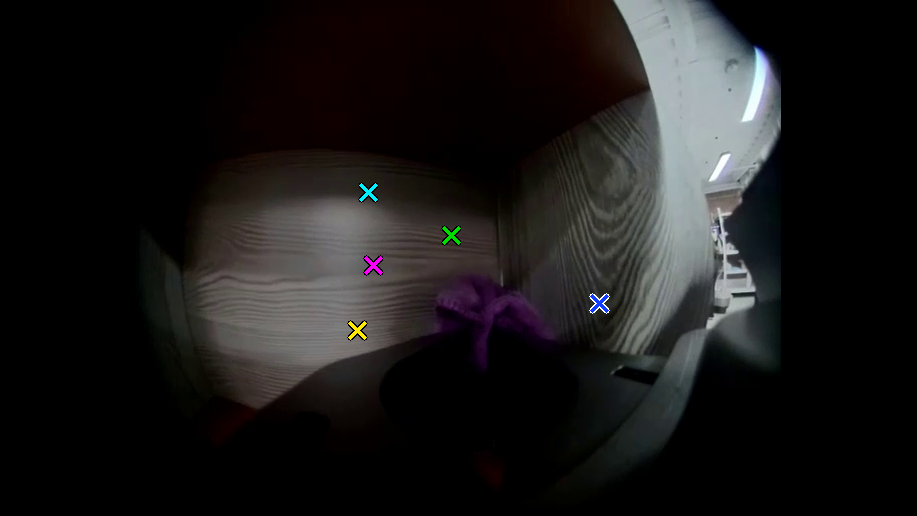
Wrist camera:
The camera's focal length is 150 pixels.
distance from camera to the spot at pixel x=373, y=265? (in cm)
9.2 centimetres.
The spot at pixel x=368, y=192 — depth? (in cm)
9.1 centimetres.
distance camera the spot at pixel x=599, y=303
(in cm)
6.9 centimetres.
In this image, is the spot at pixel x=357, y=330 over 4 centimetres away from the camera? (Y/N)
Y.
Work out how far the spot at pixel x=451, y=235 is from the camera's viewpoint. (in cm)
12.2 centimetres.
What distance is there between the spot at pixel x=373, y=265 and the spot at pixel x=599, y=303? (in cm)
14.2 centimetres.
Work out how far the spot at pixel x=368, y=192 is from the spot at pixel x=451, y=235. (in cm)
7.0 centimetres.
